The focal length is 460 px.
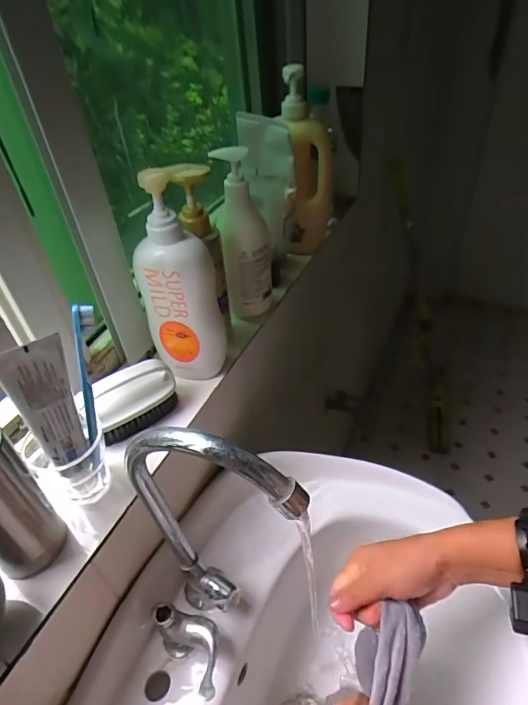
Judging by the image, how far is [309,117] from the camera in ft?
2.22

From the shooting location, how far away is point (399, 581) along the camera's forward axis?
1.340ft

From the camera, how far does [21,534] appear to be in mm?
387

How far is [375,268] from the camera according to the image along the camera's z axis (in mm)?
1560

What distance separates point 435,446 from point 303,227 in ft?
3.63

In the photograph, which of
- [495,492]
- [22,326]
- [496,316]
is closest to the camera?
[22,326]

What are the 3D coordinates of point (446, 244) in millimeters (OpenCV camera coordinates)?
(650, -385, 1625)

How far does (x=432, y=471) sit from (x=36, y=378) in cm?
140.6

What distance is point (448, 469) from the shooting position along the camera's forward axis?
1.51m

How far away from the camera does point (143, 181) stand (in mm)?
426

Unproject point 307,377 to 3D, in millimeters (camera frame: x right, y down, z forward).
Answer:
(179, 104, 1882)

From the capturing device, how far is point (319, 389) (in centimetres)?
193.4

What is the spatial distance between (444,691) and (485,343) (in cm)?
162.1

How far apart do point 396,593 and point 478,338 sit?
171.1 cm

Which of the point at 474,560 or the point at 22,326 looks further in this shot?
the point at 22,326

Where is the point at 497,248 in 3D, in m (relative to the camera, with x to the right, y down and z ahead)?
(0.874, -0.390, 1.710)

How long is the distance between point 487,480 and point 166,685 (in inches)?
50.97

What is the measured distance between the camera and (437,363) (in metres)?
1.82

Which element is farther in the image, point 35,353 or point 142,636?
point 142,636

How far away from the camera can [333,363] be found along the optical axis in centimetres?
187.9

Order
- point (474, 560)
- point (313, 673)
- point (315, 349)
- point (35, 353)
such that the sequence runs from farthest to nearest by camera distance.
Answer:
point (315, 349) > point (313, 673) > point (474, 560) > point (35, 353)

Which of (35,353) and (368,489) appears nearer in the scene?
(35,353)

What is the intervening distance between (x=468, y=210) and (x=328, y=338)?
0.67 m
